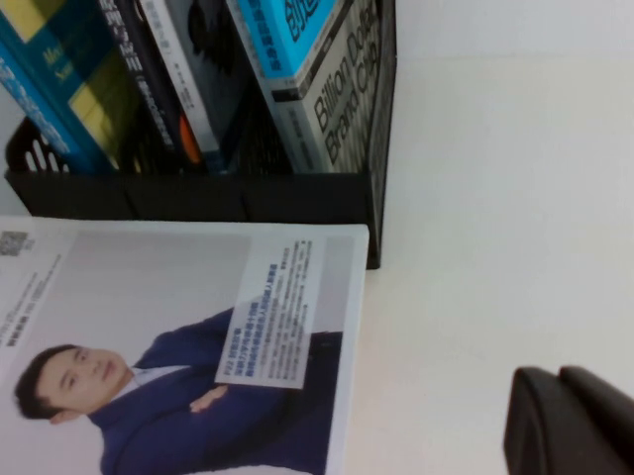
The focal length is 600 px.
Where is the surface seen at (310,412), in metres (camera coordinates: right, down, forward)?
(-0.002, 0.087, 0.323)

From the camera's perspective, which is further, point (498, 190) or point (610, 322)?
point (498, 190)

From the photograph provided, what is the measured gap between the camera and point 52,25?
0.385m

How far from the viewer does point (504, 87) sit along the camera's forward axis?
0.549 m

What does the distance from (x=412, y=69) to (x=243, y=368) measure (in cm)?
36.7

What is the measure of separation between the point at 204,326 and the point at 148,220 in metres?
0.102

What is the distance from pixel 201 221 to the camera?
414 mm

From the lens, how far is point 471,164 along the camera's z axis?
493 millimetres

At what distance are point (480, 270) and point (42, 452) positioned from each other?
0.974 ft

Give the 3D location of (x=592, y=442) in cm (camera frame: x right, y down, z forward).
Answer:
(4.0, 2.8, 8.7)

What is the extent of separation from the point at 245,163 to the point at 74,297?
0.172 metres

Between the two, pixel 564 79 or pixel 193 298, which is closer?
pixel 193 298

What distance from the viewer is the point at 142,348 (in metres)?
0.361

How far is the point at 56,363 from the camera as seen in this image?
363 millimetres

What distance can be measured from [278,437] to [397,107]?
1.121 ft

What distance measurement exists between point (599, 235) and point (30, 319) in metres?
0.390

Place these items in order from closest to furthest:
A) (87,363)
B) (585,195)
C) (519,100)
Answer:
(87,363) → (585,195) → (519,100)

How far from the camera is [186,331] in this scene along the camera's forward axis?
0.365 meters

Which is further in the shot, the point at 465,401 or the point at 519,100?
the point at 519,100

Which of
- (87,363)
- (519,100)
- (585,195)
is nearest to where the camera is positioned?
(87,363)

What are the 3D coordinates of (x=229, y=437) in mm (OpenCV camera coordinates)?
(-45, 99, 319)

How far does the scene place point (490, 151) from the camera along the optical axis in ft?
1.637

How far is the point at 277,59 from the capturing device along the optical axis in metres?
0.350
